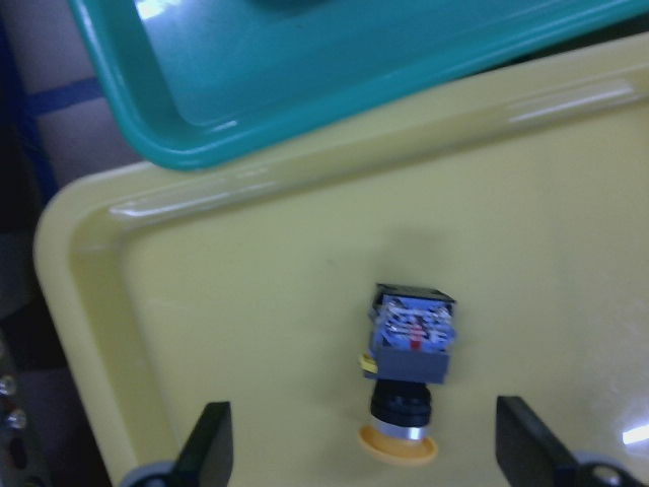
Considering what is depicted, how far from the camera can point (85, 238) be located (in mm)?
208

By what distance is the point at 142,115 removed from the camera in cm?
19.0

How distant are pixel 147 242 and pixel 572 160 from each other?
211 millimetres

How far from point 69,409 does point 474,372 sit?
0.672ft

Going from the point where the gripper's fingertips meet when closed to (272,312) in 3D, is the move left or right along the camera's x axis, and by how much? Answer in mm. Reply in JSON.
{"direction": "left", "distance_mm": 39}

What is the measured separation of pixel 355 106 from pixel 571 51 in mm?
100

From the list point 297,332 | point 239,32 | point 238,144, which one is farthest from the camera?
point 297,332

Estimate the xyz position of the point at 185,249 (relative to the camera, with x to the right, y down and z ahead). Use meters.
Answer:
(-0.069, 0.003, 0.229)

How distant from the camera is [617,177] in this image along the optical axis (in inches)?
9.15

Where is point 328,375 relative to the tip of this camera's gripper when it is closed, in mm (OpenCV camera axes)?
(-11, 10, 80)

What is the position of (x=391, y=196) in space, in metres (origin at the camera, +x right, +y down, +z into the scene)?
(0.032, -0.023, 0.230)

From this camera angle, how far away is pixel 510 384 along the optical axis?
0.245 m

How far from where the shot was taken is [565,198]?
23.3 centimetres

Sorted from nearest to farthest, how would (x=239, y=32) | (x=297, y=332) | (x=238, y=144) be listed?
(x=238, y=144) → (x=239, y=32) → (x=297, y=332)

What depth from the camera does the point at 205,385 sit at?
23.8 cm

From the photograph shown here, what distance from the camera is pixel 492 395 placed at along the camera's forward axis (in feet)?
0.805

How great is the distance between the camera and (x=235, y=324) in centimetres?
23.5

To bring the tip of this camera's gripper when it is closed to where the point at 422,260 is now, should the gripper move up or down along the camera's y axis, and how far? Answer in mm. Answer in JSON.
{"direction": "up", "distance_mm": 49}

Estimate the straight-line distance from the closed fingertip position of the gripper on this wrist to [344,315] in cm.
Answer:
8.0

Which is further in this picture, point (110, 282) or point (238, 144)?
point (110, 282)

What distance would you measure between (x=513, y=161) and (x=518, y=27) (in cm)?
6.1

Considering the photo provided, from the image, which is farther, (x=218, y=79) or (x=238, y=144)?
(x=218, y=79)

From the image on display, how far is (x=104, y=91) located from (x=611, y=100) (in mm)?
224

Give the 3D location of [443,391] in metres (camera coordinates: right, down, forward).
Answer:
(0.061, 0.076, 0.244)

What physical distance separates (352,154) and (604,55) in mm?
116

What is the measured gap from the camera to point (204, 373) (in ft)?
0.780
